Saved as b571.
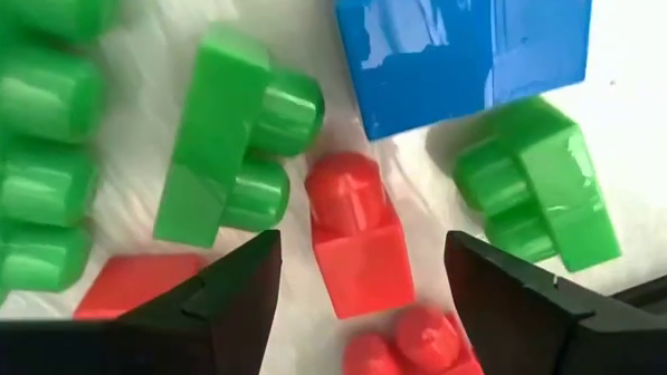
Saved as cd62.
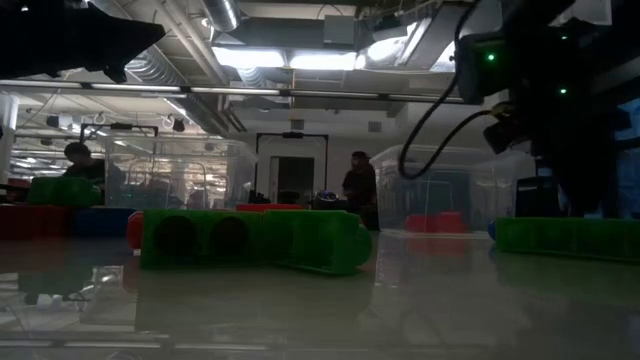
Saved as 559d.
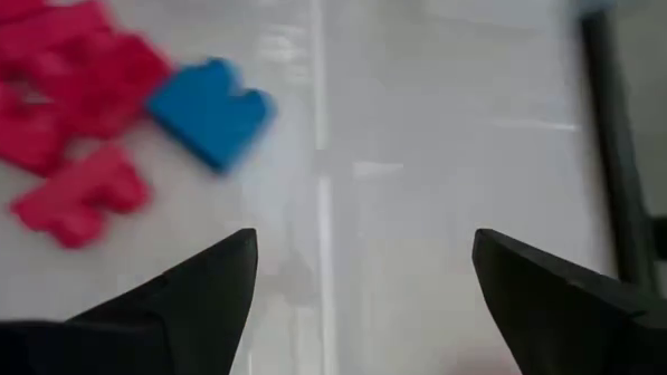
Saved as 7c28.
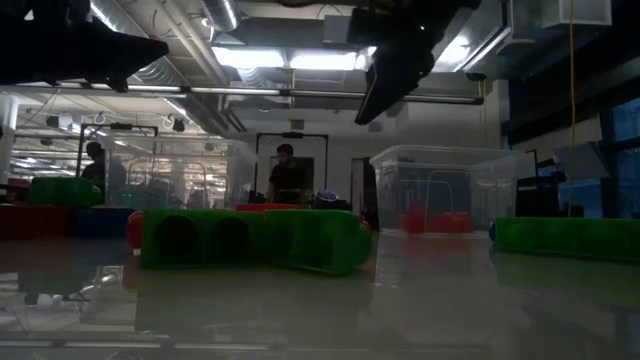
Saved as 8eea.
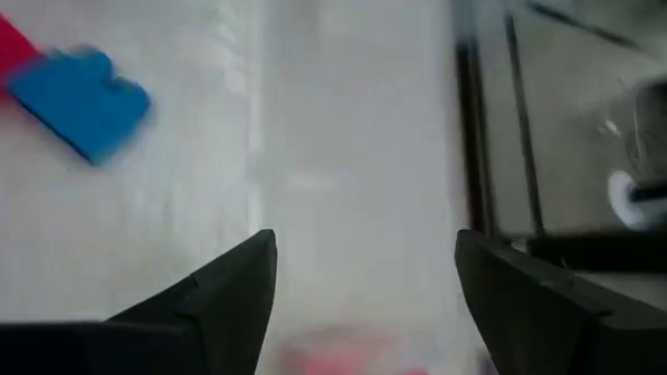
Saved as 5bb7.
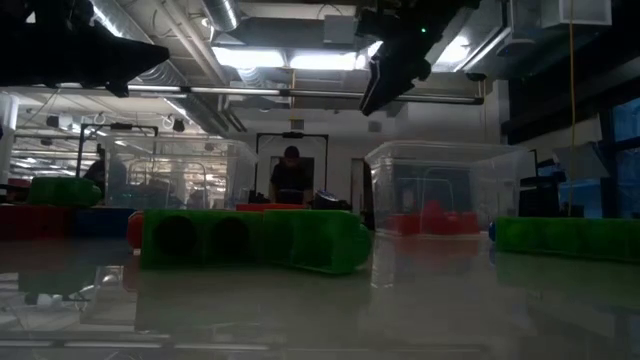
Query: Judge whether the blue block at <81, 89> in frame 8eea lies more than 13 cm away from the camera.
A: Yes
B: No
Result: A: Yes
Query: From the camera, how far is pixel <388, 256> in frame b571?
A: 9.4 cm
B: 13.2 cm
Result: B: 13.2 cm
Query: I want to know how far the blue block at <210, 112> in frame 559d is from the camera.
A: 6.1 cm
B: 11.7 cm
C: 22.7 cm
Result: C: 22.7 cm
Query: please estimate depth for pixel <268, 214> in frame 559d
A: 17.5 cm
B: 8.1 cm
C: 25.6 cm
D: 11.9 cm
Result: C: 25.6 cm
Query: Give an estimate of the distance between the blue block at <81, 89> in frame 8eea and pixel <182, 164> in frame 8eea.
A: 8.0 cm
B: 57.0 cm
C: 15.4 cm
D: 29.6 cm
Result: A: 8.0 cm
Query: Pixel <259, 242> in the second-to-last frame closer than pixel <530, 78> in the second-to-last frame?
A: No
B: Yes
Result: B: Yes
